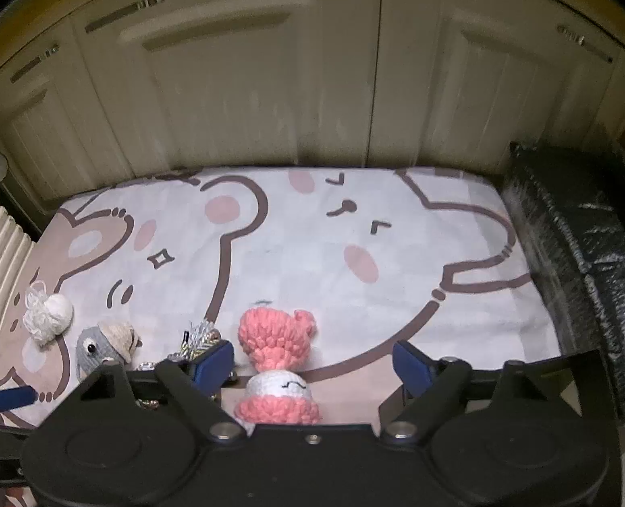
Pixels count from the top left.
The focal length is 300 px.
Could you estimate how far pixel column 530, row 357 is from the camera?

0.221 metres

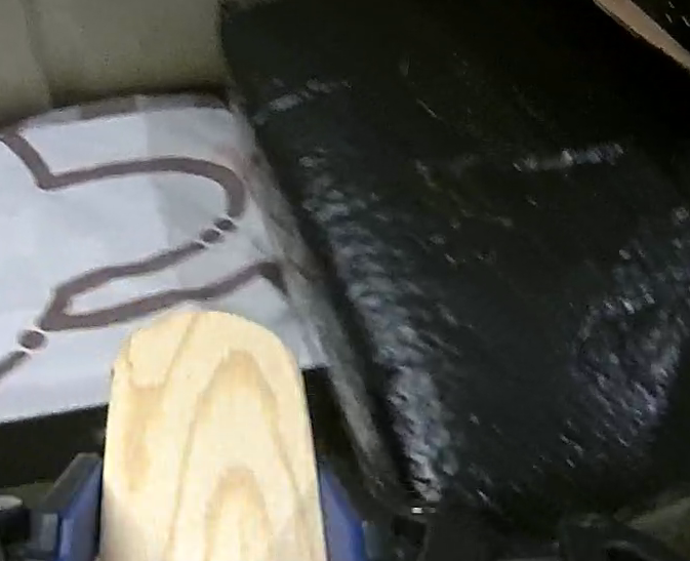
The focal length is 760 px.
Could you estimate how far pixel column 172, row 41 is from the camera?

0.482 metres

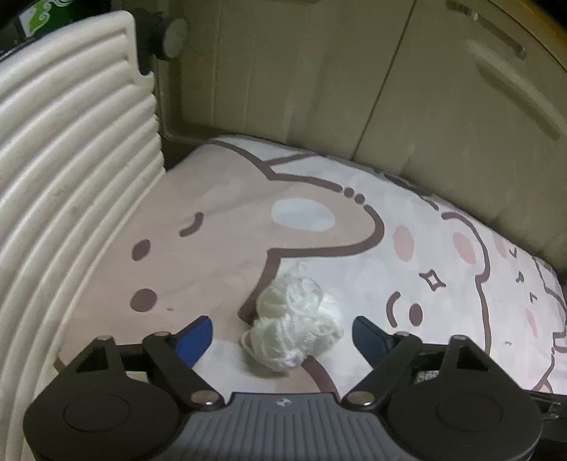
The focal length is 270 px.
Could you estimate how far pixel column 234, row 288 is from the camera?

0.206 metres

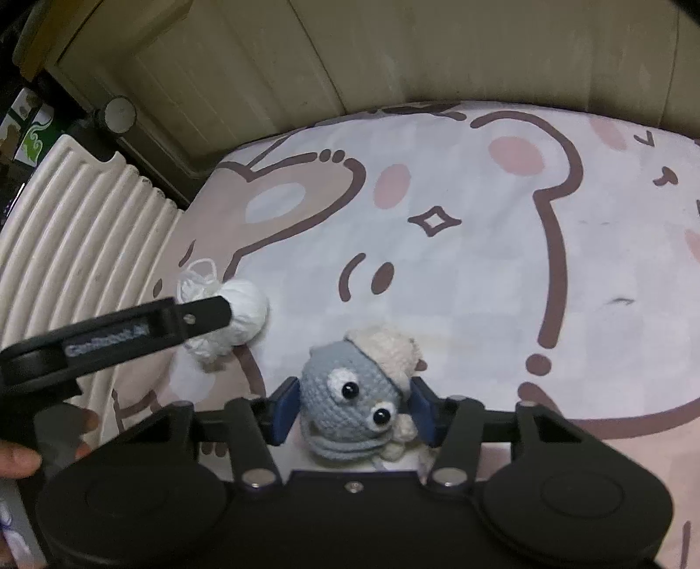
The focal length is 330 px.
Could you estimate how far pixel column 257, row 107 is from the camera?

0.315 metres

